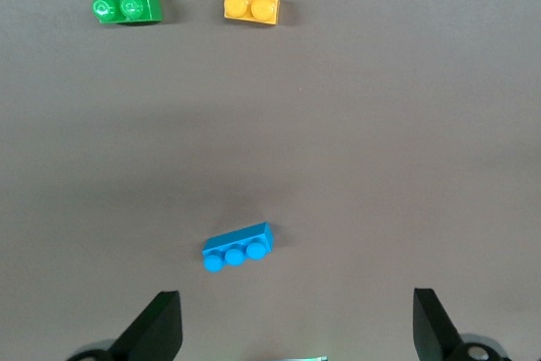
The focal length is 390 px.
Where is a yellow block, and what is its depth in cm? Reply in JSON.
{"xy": [256, 8], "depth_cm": 46.4}
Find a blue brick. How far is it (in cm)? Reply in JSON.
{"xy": [252, 242], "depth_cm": 55.1}
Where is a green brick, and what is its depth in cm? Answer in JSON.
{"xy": [116, 8], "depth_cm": 45.5}
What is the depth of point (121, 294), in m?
0.618
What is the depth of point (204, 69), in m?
0.527
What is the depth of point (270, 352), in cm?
66.3
